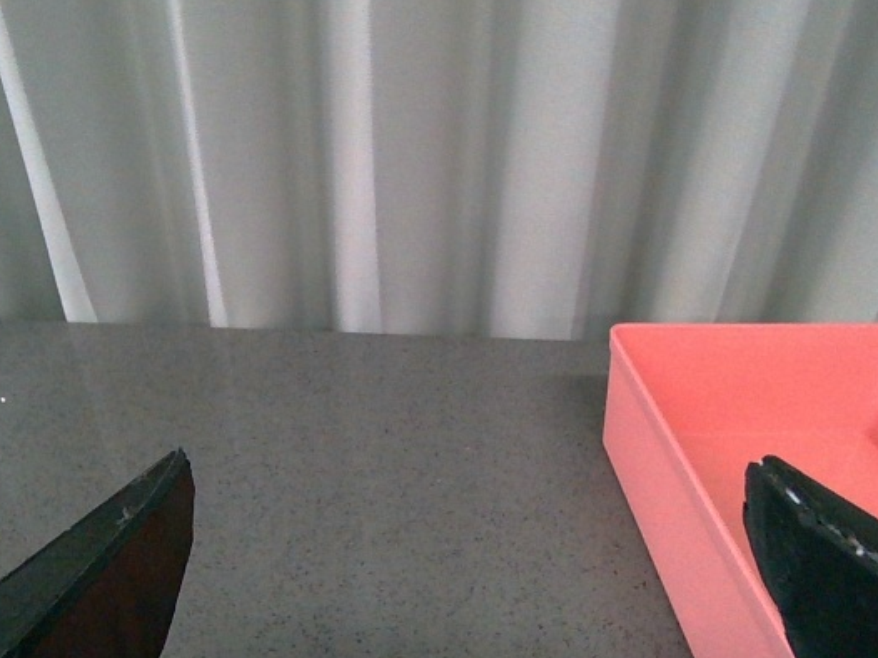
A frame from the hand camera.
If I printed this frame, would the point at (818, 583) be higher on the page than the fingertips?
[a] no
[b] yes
a
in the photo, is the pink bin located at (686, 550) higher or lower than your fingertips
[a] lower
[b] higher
a
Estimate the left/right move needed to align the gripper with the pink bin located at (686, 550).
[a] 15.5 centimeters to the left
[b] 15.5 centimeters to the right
b
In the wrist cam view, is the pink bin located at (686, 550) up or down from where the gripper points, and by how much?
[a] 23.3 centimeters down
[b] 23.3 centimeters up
a
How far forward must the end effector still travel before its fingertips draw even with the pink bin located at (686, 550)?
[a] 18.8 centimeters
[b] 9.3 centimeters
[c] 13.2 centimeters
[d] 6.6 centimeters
a
